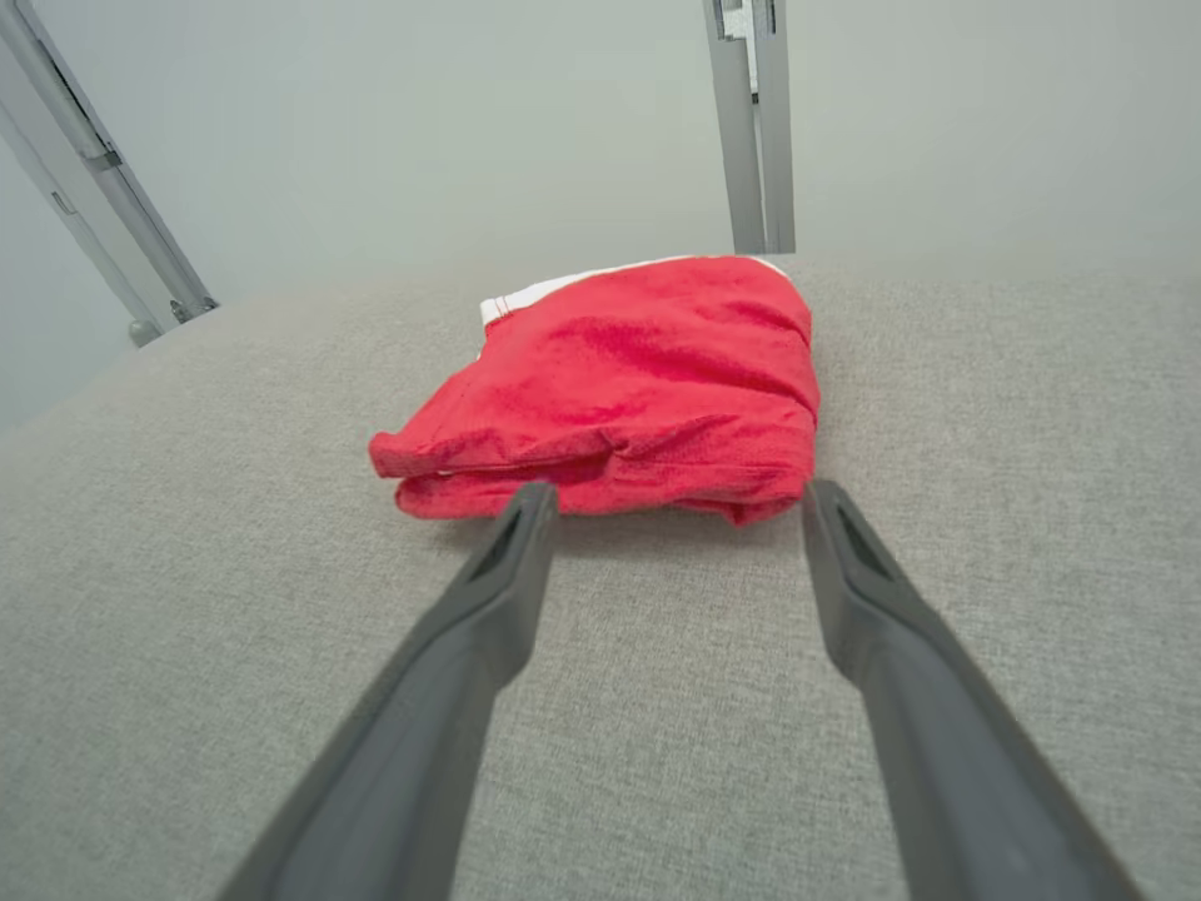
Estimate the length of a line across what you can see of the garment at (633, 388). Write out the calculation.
Real size ≈ 15.1 cm
Edge pixels: (444, 384), (817, 392)
Size in the image = √((817 − 444)² + (392 − 384)²) = 373 px
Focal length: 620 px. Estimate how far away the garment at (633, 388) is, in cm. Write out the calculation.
Depth = focal length × real size ÷ size in the image = 620 × 15.1 ÷ 373 = 25.1 cm
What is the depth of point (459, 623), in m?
0.078
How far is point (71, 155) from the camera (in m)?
0.920
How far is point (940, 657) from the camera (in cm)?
7.2
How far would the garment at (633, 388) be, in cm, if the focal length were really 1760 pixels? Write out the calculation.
Depth = focal length × real size ÷ size in the image = 1760 × 15.1 ÷ 373 = 71.2 cm
